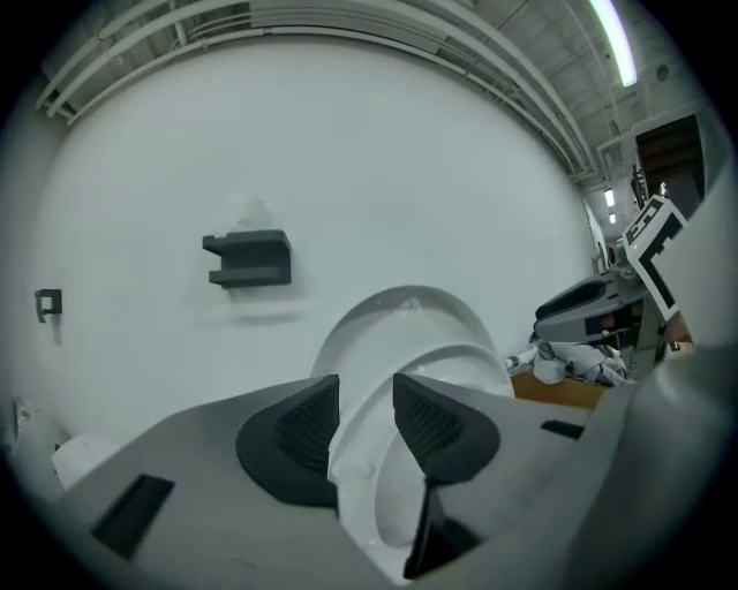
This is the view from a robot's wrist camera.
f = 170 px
### What's the camera depth reading for the spot at (x=416, y=318), in cm?
Depth: 27.7 centimetres.

### The dark bracket @ (x=248, y=258) and the spot at (x=486, y=296): distance, in cm?
About 72.6 centimetres apart.

### Compute the depth of the spot at (x=392, y=144) in camera coordinates. In cm, please.
Roughly 48.5 centimetres.

### Looking from the camera, how much further away is the spot at (x=331, y=307) than the spot at (x=452, y=296), in cm?
13.5 centimetres more distance.

### Determine whether the dark bracket @ (x=248, y=258) is positioned farther from the camera than the spot at (x=486, y=296).
no

### Say the depth of the spot at (x=281, y=163). In cm, please.
It's 38.3 centimetres away.

### Has the spot at (x=302, y=158) got more than 20 centimetres of space between it and the camera?
yes

